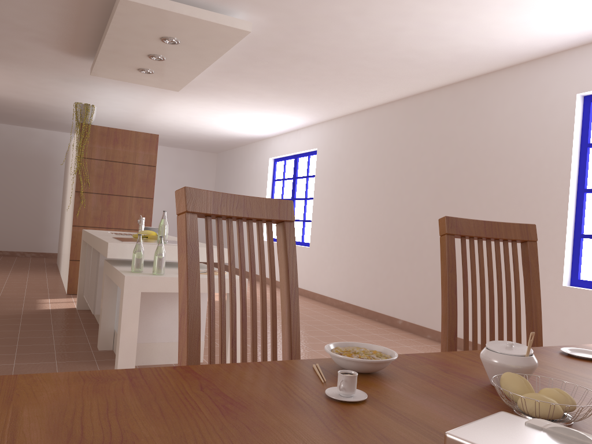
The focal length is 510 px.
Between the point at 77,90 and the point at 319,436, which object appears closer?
the point at 319,436

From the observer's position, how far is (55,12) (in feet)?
13.0

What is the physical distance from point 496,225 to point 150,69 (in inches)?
160

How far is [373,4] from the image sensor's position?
3.40 metres

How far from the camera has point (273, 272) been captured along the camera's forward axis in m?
1.25

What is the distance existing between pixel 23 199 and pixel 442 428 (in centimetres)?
1071

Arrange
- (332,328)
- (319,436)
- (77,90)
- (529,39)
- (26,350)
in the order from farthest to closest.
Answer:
1. (77,90)
2. (332,328)
3. (529,39)
4. (26,350)
5. (319,436)

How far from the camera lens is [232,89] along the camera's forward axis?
5.85 meters

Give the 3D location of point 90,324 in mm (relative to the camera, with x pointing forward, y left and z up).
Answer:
(4481, 1796, -897)

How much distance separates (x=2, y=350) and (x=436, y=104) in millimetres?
4339

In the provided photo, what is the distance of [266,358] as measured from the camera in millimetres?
1213

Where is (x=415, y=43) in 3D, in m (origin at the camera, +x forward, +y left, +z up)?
(4.02, -0.94, 1.40)

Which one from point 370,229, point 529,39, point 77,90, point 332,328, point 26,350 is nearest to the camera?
point 26,350

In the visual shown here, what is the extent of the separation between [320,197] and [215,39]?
3605 millimetres

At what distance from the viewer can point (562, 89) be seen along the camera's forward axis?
3.93m

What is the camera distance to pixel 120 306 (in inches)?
115

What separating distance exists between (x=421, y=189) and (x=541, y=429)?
4871mm

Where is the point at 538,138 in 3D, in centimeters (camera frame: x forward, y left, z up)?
(409, -193, 67)

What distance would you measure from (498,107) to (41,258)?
870cm

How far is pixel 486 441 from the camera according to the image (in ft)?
1.72

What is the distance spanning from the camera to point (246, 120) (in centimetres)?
757

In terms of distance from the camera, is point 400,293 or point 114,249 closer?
point 114,249

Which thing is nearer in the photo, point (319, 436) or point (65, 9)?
point (319, 436)
